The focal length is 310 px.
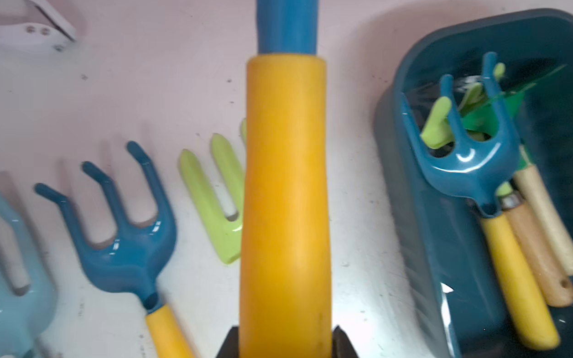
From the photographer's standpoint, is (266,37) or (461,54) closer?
(266,37)

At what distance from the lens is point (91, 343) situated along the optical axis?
22.2 centimetres

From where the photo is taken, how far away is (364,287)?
0.808 ft

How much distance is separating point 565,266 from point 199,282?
280mm

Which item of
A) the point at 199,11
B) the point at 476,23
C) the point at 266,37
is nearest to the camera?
the point at 266,37

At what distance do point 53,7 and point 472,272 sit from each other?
1.272 ft

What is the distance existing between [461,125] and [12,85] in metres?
0.337

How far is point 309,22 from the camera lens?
0.223ft

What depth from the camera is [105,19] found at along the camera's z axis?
0.236 metres

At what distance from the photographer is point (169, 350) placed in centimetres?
21.3

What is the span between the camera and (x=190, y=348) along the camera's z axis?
9.01 inches

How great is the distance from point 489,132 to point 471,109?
0.070ft

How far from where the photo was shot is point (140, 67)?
0.778ft

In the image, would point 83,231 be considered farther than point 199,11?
No

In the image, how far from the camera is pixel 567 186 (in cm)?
25.2

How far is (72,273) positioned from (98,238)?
2.9 cm

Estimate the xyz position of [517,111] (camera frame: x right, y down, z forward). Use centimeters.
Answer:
(19.5, -5.4, 26.0)

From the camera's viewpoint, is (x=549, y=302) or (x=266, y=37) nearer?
(x=266, y=37)

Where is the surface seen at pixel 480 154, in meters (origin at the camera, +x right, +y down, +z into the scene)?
(0.142, -0.017, 0.226)

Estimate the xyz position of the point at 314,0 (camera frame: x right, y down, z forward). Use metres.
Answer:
(0.006, -0.037, 0.068)

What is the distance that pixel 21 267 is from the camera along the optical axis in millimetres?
219

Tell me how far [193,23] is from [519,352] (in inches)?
14.07

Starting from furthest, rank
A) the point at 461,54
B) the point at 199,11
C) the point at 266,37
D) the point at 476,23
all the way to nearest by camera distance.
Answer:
the point at 199,11 > the point at 461,54 > the point at 476,23 > the point at 266,37
